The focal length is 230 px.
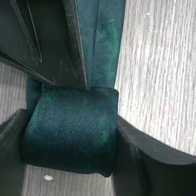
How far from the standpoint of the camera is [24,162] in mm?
126

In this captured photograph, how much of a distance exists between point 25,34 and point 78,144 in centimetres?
6.1

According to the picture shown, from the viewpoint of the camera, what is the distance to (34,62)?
118 mm

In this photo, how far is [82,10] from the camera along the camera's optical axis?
0.419 feet

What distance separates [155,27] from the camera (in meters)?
0.168

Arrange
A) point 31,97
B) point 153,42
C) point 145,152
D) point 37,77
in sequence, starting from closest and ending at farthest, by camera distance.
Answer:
point 145,152
point 37,77
point 31,97
point 153,42

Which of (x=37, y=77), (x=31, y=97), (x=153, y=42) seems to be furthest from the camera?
(x=153, y=42)

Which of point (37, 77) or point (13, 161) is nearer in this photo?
point (13, 161)

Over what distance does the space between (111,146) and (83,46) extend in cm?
5.6

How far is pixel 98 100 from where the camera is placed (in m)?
0.132

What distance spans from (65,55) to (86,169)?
62mm

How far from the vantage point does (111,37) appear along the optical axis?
0.474 feet

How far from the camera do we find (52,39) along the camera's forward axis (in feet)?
0.358

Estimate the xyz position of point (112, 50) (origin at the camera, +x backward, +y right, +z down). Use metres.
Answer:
(-0.145, 0.009, -0.030)

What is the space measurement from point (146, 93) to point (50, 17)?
0.092 metres

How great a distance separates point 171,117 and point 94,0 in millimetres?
97

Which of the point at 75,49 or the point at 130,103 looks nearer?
the point at 75,49

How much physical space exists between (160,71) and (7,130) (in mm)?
114

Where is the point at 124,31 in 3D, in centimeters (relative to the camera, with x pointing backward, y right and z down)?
(-16.4, 1.9, -4.7)

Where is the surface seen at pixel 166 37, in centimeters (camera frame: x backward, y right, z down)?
(-17.0, 4.9, -4.4)

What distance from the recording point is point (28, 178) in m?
0.152

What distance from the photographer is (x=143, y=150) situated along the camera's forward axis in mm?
84

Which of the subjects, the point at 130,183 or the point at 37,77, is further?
the point at 37,77
